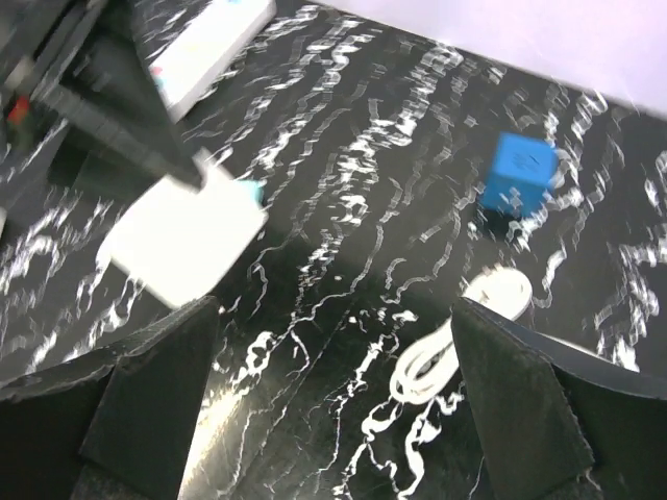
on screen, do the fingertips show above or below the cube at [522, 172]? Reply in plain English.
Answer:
In the picture, the fingertips are below the cube at [522, 172].
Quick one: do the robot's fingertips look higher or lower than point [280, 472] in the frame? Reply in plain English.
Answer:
In the frame, the robot's fingertips appear higher than point [280, 472].
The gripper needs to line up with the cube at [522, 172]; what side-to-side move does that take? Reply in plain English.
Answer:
Lining my fingers up with the cube at [522, 172] takes a sideways move of 7.6 in right.
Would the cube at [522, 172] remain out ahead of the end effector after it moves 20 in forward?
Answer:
no
